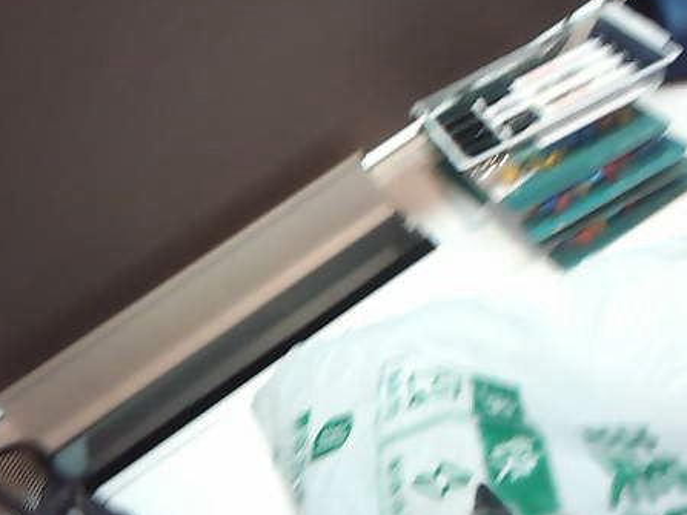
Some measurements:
[INFO] lens-to-spot at (220, 62) distance (inches): 20.8
[INFO] dist the spot at (598, 136) to the spot at (286, 206) (inches): 10.0
[INFO] the spot at (286, 206) z distance from camera (inches): 23.2
[INFO] which nearer the spot at (546, 109) vs the spot at (282, 146): spot at (546, 109)
